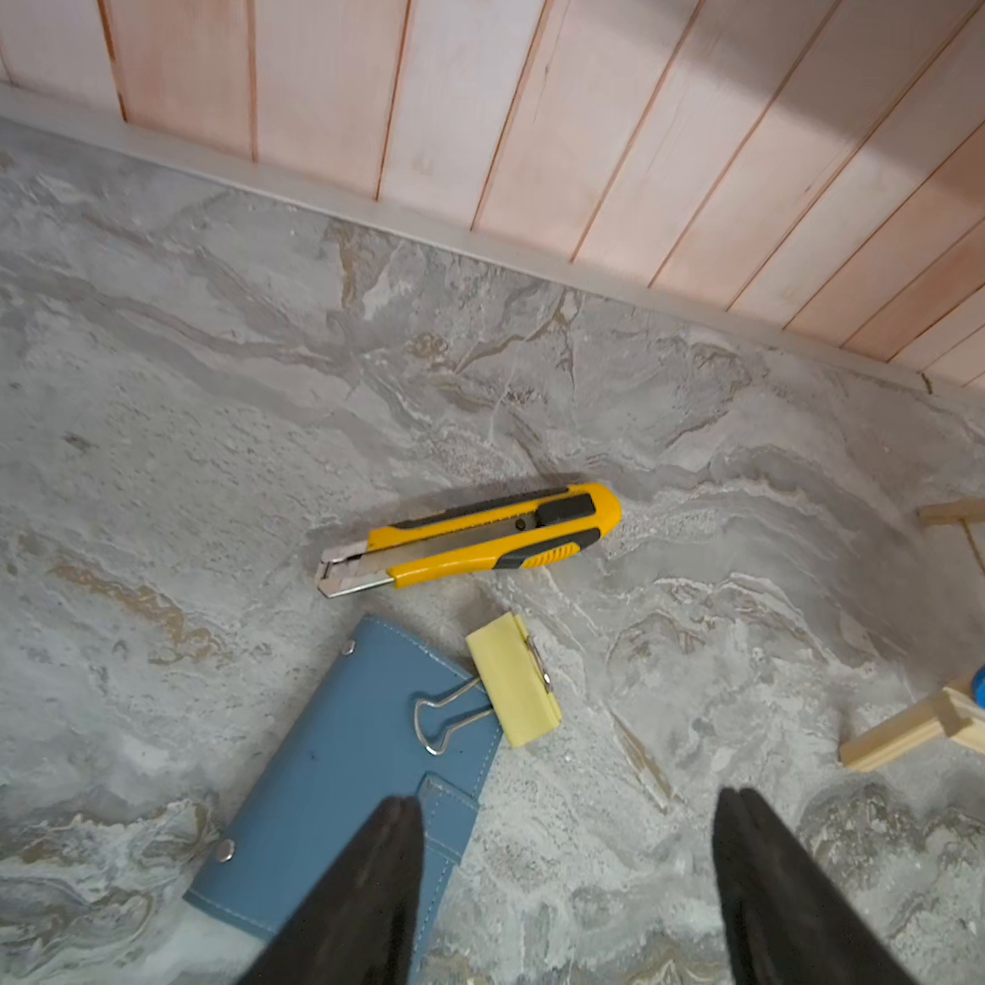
Relative to the yellow binder clip @ <513, 681>, the gripper is on the right.
The gripper lines up with the yellow-and-black utility knife @ <483, 534> by moving to the left.
